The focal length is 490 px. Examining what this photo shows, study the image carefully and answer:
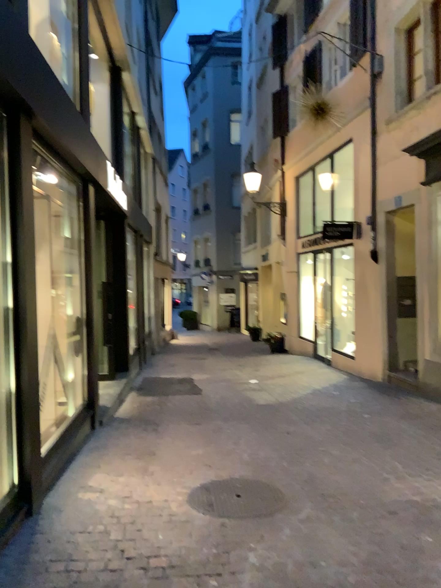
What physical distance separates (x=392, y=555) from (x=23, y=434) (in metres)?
2.21

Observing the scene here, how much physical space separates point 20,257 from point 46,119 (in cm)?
98

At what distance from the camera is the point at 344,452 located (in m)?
4.25

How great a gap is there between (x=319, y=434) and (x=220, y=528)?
208cm

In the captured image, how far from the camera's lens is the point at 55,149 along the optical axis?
3.79m

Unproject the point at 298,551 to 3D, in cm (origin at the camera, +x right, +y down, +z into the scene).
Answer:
(42, 141, 261)

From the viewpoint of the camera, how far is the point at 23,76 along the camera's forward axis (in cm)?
269

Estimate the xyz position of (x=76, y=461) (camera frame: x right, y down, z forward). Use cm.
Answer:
(-117, 142, 399)

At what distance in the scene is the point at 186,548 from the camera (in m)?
2.64

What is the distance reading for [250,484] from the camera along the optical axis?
3.48 m

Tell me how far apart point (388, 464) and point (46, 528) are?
263 cm

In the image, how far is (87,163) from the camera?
403cm

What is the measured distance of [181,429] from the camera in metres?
4.91

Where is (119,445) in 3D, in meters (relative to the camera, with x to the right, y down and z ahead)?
(-0.91, 1.43, 4.42)

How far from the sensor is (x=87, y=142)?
3.96 m

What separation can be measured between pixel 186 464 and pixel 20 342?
70.9 inches

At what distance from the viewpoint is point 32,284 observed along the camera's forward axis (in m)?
3.06
